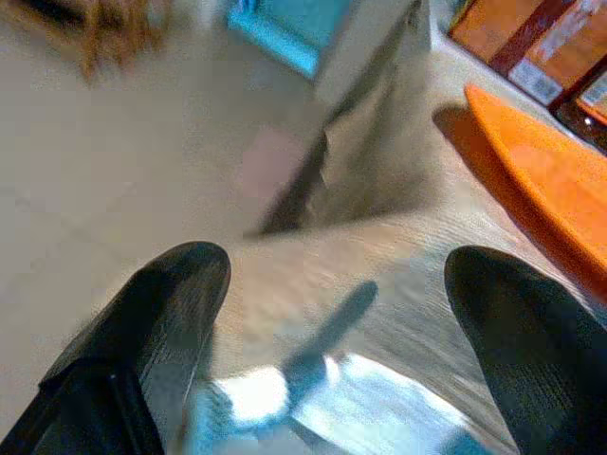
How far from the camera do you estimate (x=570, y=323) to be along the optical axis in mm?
66

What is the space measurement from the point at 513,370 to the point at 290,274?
3.59 inches

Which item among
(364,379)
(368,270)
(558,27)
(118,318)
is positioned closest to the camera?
(118,318)

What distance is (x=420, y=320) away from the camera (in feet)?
0.508

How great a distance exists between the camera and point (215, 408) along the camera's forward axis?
15.5 centimetres

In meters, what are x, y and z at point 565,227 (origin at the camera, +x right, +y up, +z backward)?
(0.101, 0.000, -0.149)

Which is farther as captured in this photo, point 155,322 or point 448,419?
point 448,419

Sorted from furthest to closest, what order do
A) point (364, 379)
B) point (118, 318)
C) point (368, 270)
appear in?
point (364, 379) > point (368, 270) > point (118, 318)

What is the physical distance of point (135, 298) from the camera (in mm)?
69

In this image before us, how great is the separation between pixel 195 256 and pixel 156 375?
0.031m

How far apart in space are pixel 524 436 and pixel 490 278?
31mm

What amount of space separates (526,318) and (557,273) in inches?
3.45

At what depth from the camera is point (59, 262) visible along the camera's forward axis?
0.878 meters

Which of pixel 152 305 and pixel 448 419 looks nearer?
pixel 152 305

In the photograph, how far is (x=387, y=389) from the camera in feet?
0.621

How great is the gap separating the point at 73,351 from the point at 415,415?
0.179m

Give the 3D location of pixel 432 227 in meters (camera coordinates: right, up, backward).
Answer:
(0.046, 0.000, -0.143)

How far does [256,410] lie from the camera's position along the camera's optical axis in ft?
0.530

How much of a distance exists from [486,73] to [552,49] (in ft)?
0.243

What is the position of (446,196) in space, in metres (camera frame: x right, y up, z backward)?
(0.056, 0.012, -0.155)

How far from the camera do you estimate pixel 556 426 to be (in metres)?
0.063

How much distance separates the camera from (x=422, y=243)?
0.140 m

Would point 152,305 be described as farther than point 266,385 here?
No
